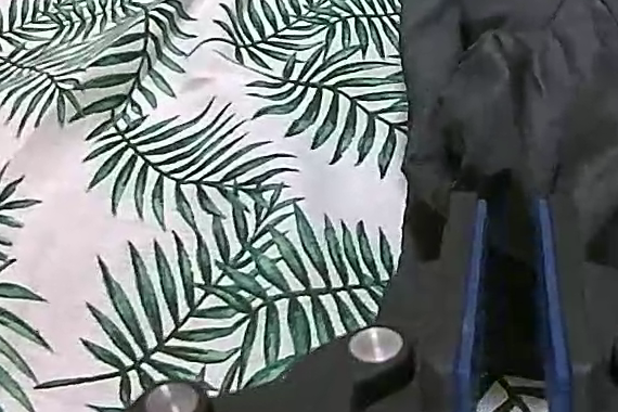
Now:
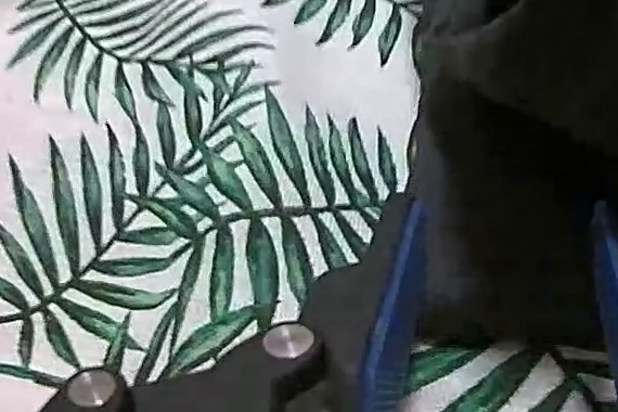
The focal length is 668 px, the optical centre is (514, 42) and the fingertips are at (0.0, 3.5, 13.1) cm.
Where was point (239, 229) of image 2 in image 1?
[281, 305]
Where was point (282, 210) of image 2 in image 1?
[311, 291]
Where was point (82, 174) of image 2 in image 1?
[158, 269]
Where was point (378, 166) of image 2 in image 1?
[380, 256]
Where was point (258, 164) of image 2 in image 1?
[292, 259]
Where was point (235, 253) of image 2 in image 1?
[280, 321]
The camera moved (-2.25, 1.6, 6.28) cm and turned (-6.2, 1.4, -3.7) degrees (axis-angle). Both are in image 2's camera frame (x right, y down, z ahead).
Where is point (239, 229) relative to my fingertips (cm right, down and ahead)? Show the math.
In image 1: (281, 305)
Lens distortion: too large to triangulate
Depth ≈ 14.4 cm
Right of the camera ≈ -6.5 cm
Down from the camera ≈ 4.4 cm
From the fingertips = (right, down, depth) − fingertips = (-6.5, 4.4, 14.4) − (0.0, 3.5, 13.1) = (-6.5, 0.9, 1.3) cm
Would the fingertips close on that exact spot? no
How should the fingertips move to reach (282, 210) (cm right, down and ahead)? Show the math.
In image 1: (311, 291)
Lens distortion: too large to triangulate
Depth ≈ 14.8 cm
Right of the camera ≈ -5.5 cm
Down from the camera ≈ 4.0 cm
From the fingertips = (right, down, depth) − fingertips = (-5.5, 4.0, 14.8) − (0.0, 3.5, 13.1) = (-5.5, 0.5, 1.7) cm
Would the fingertips close on that exact spot? no
